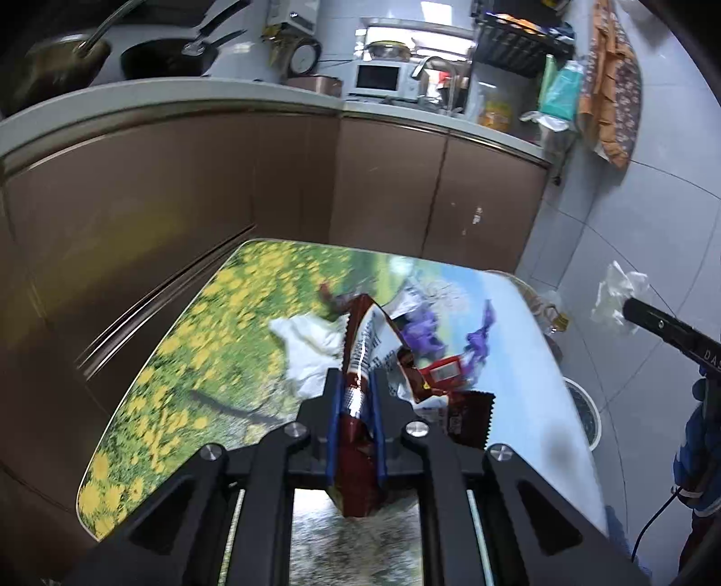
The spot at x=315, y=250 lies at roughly 53.9 cm from the camera.
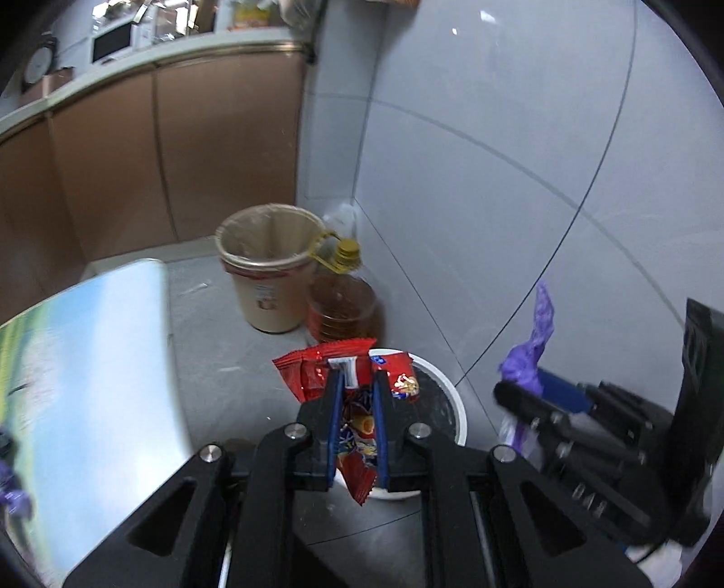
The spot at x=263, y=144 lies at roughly 72.2 cm from the camera.
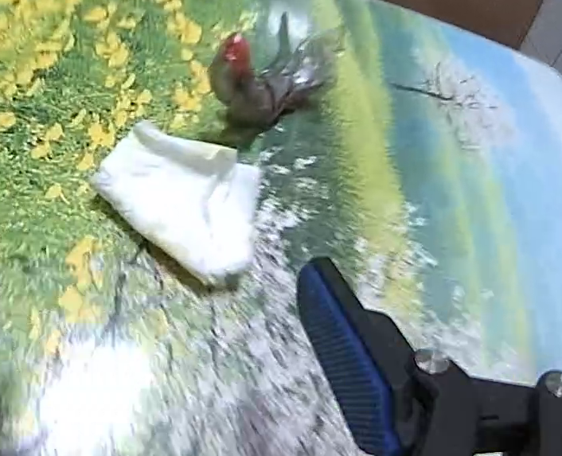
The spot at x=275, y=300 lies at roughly 19.7 cm from the camera.
